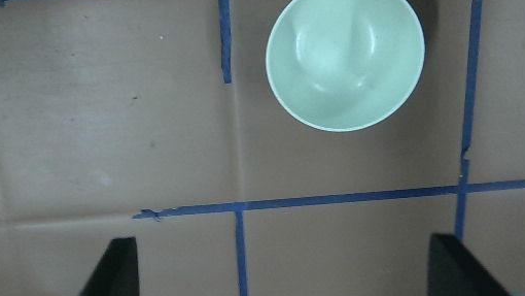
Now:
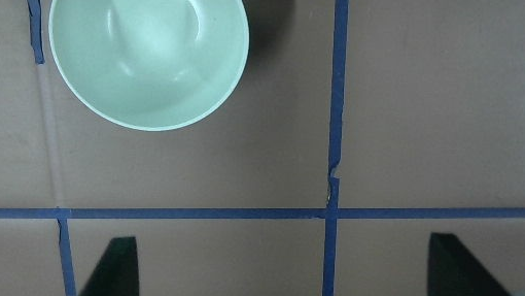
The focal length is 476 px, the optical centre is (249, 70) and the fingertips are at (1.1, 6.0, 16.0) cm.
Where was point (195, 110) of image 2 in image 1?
[374, 114]
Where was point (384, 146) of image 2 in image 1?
[507, 131]
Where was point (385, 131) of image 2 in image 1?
[508, 118]
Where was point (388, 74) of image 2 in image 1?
[511, 72]
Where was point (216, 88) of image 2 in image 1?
[388, 94]
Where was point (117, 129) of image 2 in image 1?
[302, 132]
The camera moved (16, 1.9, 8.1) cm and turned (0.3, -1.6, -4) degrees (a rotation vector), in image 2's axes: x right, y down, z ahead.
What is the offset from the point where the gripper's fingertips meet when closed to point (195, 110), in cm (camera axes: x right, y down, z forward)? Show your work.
Match in image 1: (374, 114)
Lens distortion: small
Without the rotation = (374, 114) rotated by (-0.3, 1.6, 4) degrees = (385, 126)
Parallax in x = 385 - 195 = 190 px
Pixels from centre = 385 - 249 = 136 px
Depth = (focal length * move right - pixels from centre * move ahead) / parallax = (476 * 16 - 136 * 8.1) / 190 = (7616 - 1101.6) / 190 = 6514.4 / 190 = 34.3 cm
Right of the camera = (x - centre x) * depth / focal length = (195 - 249) * 34.3 / 476 = -3.9 cm
Down from the camera = (y - centre y) * depth / focal length = (110 - 70) * 34.3 / 476 = 2.9 cm
Offset = (right, down, depth) - fingertips = (-3.9, 2.9, 34.3) - (1.1, 6.0, 16.0) = (-5.0, -3.1, 18.3) cm
If I closed now, would that point be between the fingertips? no
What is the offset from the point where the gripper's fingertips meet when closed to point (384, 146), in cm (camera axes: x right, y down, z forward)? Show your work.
Match in image 1: (507, 131)
Lens distortion: small
Without the rotation = (507, 131) rotated by (-0.3, 1.6, 4) degrees = (520, 153)
Parallax in x = 520 - 384 = 136 px
Pixels from centre = 520 - 249 = 271 px
Depth = (focal length * move right - pixels from centre * move ahead) / parallax = (476 * 16 - 271 * 8.1) / 136 = (7616 - 2195.1) / 136 = 5420.9 / 136 = 39.9 cm
Right of the camera = (x - centre x) * depth / focal length = (384 - 249) * 39.9 / 476 = 11.3 cm
Down from the camera = (y - centre y) * depth / focal length = (146 - 70) * 39.9 / 476 = 6.4 cm
Offset = (right, down, depth) - fingertips = (11.3, 6.4, 39.9) - (1.1, 6.0, 16.0) = (10.2, 0.4, 23.9) cm
If I closed now, would that point be between the fingertips? no
